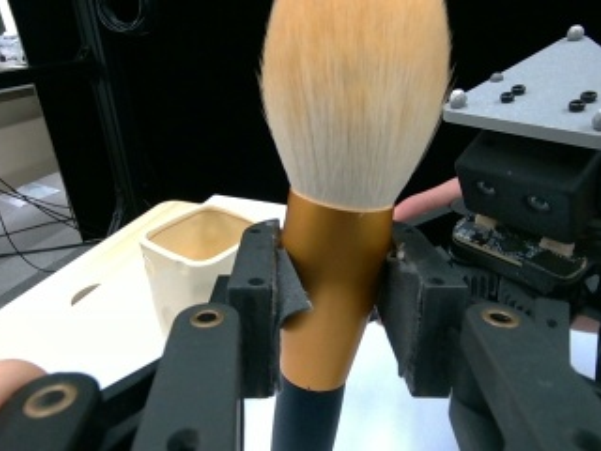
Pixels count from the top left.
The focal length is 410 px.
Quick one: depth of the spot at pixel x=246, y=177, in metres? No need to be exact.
1.24
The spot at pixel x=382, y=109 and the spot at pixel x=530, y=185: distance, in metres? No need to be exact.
0.10
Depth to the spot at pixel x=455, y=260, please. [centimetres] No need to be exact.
18
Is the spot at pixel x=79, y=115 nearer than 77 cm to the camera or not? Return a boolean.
false
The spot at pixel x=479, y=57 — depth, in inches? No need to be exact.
33
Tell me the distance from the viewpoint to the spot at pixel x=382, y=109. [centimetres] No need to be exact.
7
